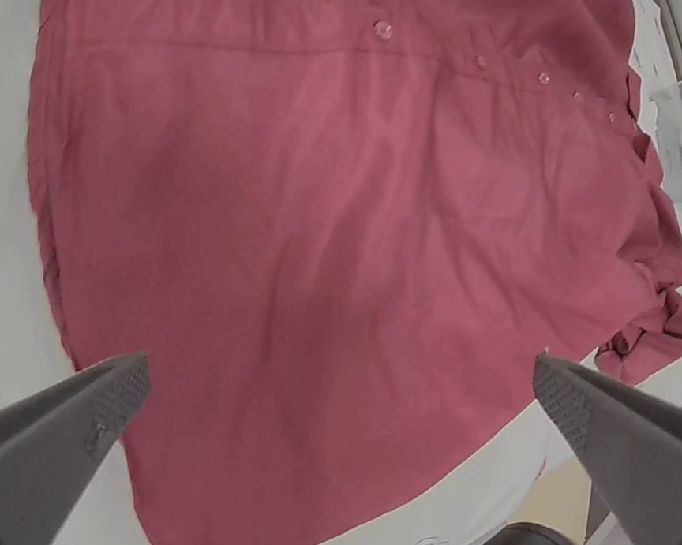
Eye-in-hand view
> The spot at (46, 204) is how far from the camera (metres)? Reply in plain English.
The spot at (46, 204) appears at a camera distance of 0.130 metres.
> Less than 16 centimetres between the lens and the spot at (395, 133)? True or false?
false
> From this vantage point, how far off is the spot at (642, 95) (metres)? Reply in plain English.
The spot at (642, 95) appears at a camera distance of 0.559 metres.
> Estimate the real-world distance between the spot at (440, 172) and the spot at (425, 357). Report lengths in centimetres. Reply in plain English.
The distance separating the spot at (440, 172) and the spot at (425, 357) is roughly 10.5 centimetres.
